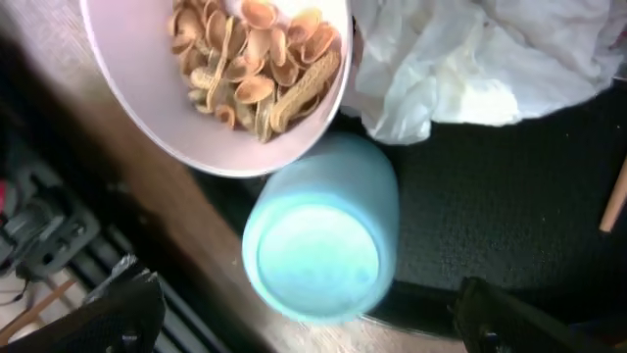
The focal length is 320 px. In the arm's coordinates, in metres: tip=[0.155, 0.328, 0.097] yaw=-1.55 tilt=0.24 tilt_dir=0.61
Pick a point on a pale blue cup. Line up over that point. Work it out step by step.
Pale blue cup: pixel (318, 249)
Spot straight below the gripper: (317, 261)
Offset right in the image: about 0.001 m
Offset up in the image: about 0.005 m
Image right, in the arm's axes = (cos(yaw), sin(yaw)) = (cos(-1.55), sin(-1.55)) = (0.021, -1.000)
Image up, in the arm's axes = (-sin(yaw), cos(yaw)) = (1.000, 0.021)
Move = offset right * image right + offset up * image up = 0.001 * (0.021, -1.000) + 0.005 * (1.000, 0.021) = (0.005, -0.001) m
Target = tip + move = (0.155, 0.328) + (0.005, -0.001) = (0.160, 0.327) m
Length of the move = sqrt(0.005^2 + (-0.001)^2) = 0.005 m
Lined up before the move (within 0.02 m)? 0.005 < 0.02, so yes
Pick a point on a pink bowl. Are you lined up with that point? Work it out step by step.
Pink bowl: pixel (157, 127)
Spot straight below the gripper: (317, 261)
Offset right in the image: about -0.085 m
Offset up in the image: about 0.043 m
Image right, in the arm's axes = (cos(yaw), sin(yaw)) = (cos(-1.55), sin(-1.55)) = (0.021, -1.000)
Image up, in the arm's axes = (-sin(yaw), cos(yaw)) = (1.000, 0.021)
Move = offset right * image right + offset up * image up = -0.085 * (0.021, -1.000) + 0.043 * (1.000, 0.021) = (0.041, 0.086) m
Target = tip + move = (0.155, 0.328) + (0.041, 0.086) = (0.196, 0.414) m
Length of the move = sqrt(0.041^2 + 0.086^2) = 0.095 m
Lined up (within 0.02 m)? 0.095 >= 0.02, so no
